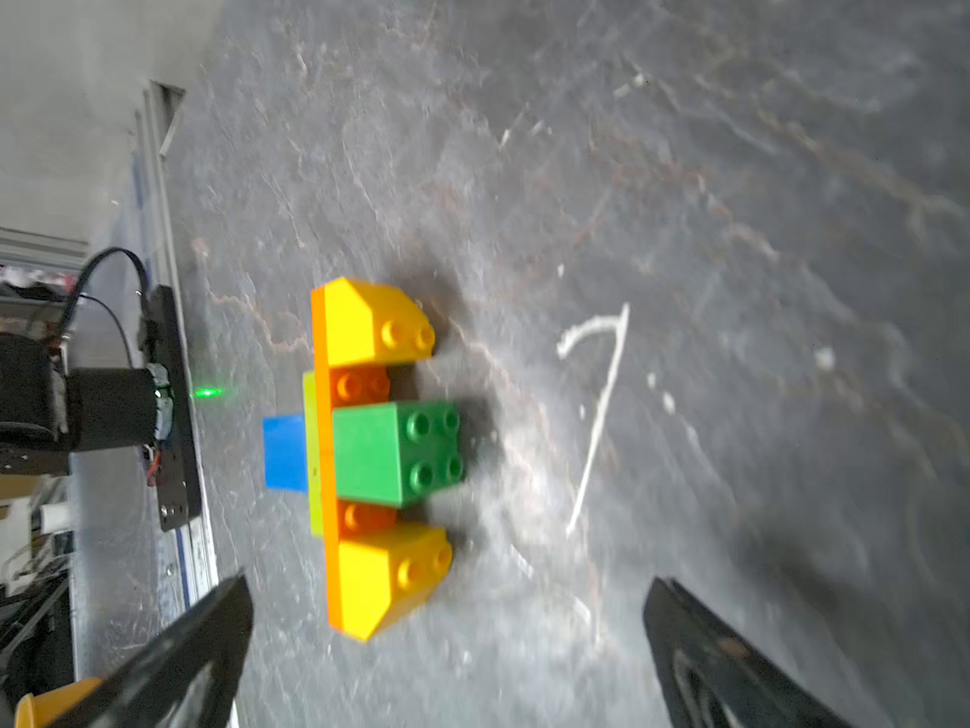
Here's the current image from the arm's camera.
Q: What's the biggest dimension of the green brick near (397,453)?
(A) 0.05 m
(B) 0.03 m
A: A
